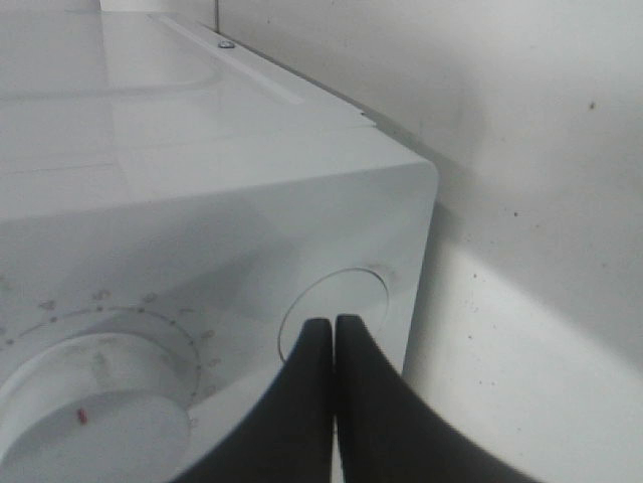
(1) Does the camera see the surface at (30, 235) from a shorter distance than the surface at (348, 189)? Answer yes or no.
Solution: Yes.
(2) Estimate depth: the surface at (380, 89). Report lengths in millimeters. Number only.
Solution: 181
(3) From this vantage point, how far off is the surface at (327, 39) (millimeters)? Number only.
Solution: 209
(4) depth of the surface at (226, 403)
Report lengths in millimeters. Number only.
Solution: 129
(5) Of the surface at (261, 384) and the surface at (444, 265), which lies nearer to the camera?
Solution: surface at (261, 384)
(6) Find the real distance, not the image one, between the surface at (30, 235) and the surface at (226, 403). Report lengths in millimeters. Number only.
Solution: 64
(7) How far apart are the surface at (261, 384) and the surface at (380, 89) in real space, point to point (millimeters)? Number only.
Solution: 109
